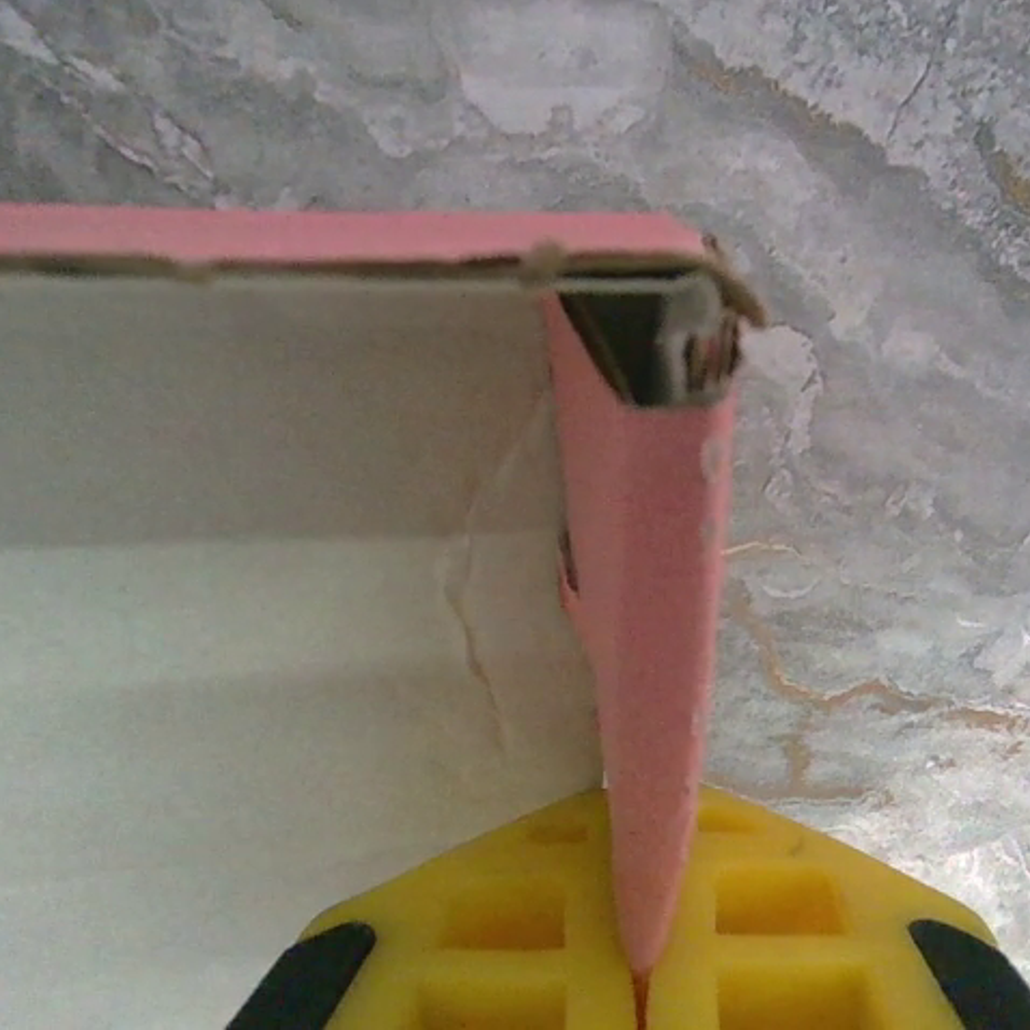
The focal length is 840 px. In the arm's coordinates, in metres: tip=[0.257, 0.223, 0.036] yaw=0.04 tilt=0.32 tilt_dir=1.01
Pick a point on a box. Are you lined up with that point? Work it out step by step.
Box: pixel (272, 470)
Where the gripper would land: (612, 751)
Offset right in the picture ≈ -0.038 m
Offset up in the picture ≈ 0.040 m
Picture right, in the arm's axes = (cos(yaw), sin(yaw)) = (cos(0.04), sin(0.04)) = (0.999, 0.040)
Picture up, in the arm's axes = (-sin(yaw), cos(yaw)) = (-0.040, 0.999)
Move = offset right × picture right + offset up × picture up = -0.038 × (0.999, 0.040) + 0.040 × (-0.040, 0.999) = (-0.040, 0.038) m
Target = tip + move = (0.257, 0.223) + (-0.040, 0.038) = (0.217, 0.261) m
Distance to move = √((-0.040)² + 0.038²) = 0.055 m
Lined up (within 0.02 m)? 0.055 ≥ 0.02, so no
